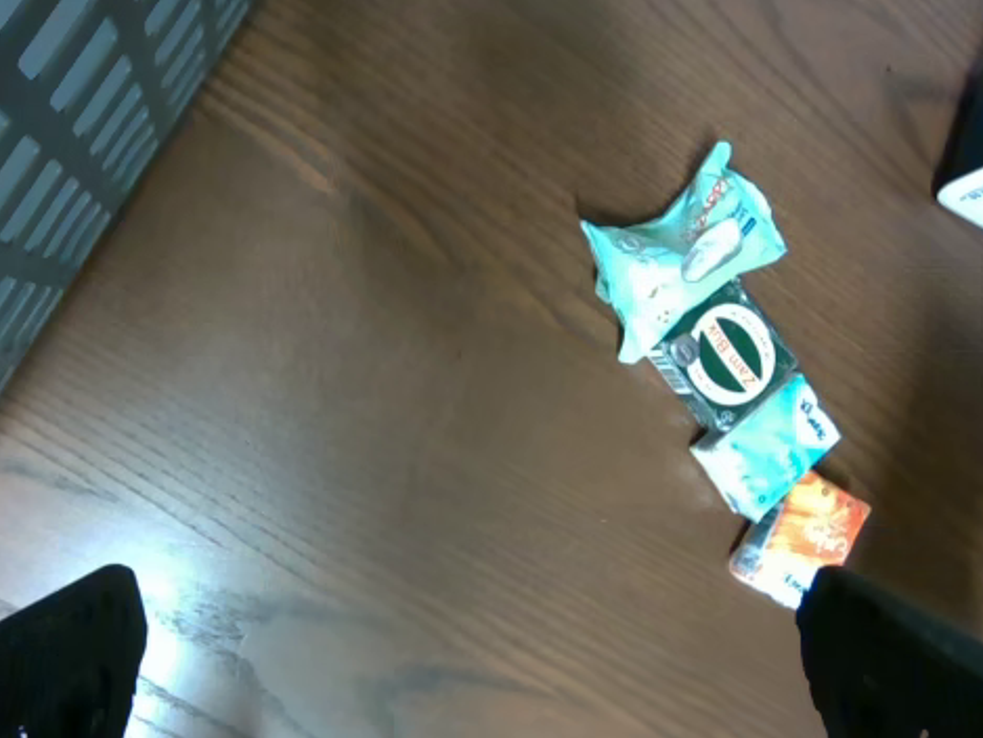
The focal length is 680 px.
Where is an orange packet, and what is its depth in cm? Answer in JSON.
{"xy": [803, 535], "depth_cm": 38.2}
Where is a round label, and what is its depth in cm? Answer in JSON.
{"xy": [734, 365], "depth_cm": 37.6}
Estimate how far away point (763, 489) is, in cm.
37.7
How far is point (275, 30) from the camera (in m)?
0.341
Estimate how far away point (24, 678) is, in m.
0.074
